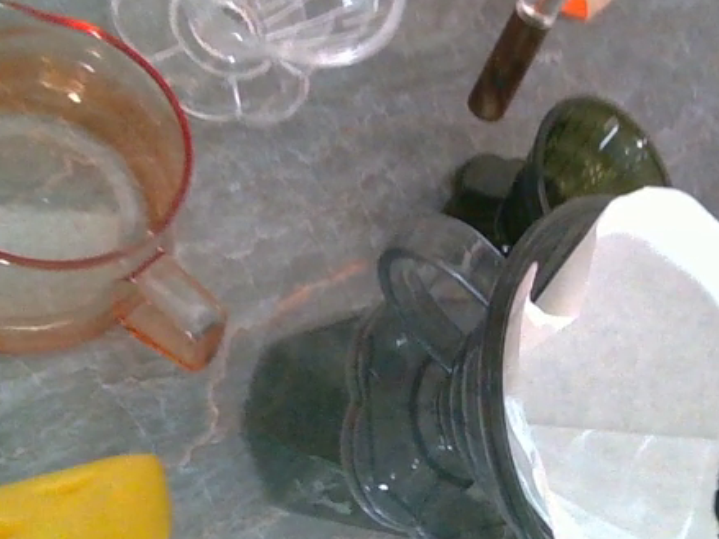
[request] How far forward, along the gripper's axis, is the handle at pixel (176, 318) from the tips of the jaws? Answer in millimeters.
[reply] approx. 98 mm
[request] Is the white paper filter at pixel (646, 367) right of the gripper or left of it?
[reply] right
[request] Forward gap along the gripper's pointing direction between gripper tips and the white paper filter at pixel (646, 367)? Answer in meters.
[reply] approx. 0.083 m
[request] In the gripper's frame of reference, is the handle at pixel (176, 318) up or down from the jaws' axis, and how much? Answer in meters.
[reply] 0.034 m down
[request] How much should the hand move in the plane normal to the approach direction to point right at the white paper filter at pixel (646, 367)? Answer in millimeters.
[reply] 59 mm to the right / 39 mm down
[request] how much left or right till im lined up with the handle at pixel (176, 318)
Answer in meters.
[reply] 0.082 m to the left
